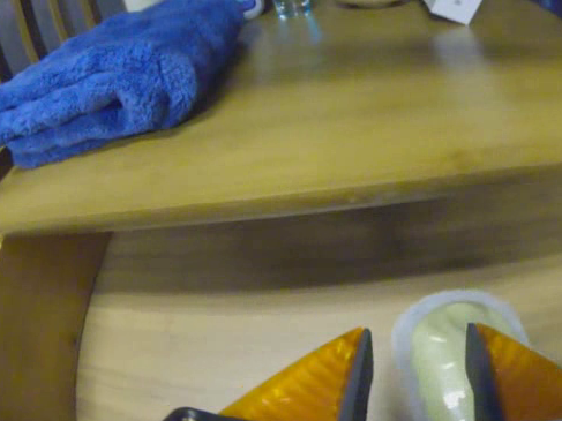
1. distance camera point <313, 51>
1) 58 cm 2) 37 cm 3) 24 cm
3) 24 cm
2. Which of these two is further from the camera: point <141, 129>, the wooden table at pixel <387, 118>?
1) the wooden table at pixel <387, 118> 2) point <141, 129>
2) point <141, 129>
3. How far away from the viewer does point <162, 83> sit?
1) 18 cm 2) 8 cm 3) 37 cm 4) 79 cm
1) 18 cm
